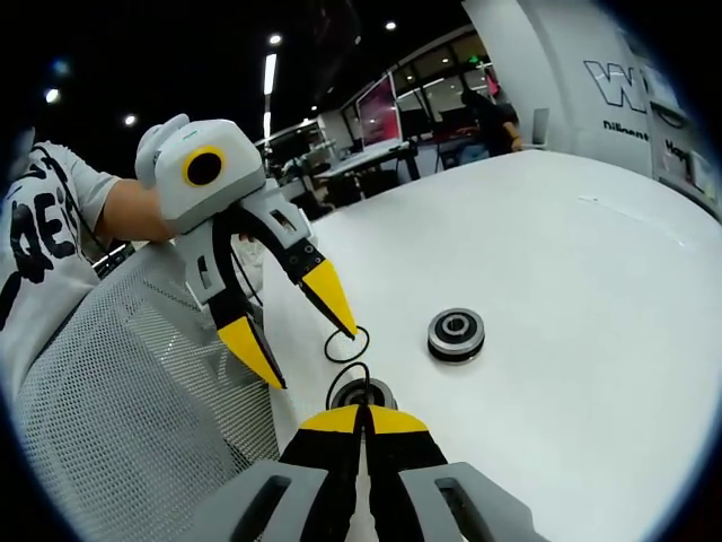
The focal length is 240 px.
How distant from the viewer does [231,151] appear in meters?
0.115

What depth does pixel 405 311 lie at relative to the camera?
0.220 meters

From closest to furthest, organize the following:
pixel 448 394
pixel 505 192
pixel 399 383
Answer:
pixel 448 394 < pixel 399 383 < pixel 505 192

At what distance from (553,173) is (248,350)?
736mm

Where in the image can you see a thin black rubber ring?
(345, 343)

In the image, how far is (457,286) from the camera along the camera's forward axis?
0.224m

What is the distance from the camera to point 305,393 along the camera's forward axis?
17.8 centimetres

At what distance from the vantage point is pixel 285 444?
0.141m

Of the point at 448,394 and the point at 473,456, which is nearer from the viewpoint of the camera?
the point at 473,456

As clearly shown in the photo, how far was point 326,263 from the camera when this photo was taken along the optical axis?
143 millimetres

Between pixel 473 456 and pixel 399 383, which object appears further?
pixel 399 383

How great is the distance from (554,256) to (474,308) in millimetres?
128

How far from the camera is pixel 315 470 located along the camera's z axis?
50 millimetres

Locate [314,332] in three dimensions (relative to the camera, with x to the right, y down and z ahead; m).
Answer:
(-0.051, 0.046, 0.238)

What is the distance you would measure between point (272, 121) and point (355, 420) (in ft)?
16.957

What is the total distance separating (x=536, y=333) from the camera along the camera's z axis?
0.147 meters

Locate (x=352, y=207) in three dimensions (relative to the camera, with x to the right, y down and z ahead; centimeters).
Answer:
(-2.9, -20.9, 59.7)

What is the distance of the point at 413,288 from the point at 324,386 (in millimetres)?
132
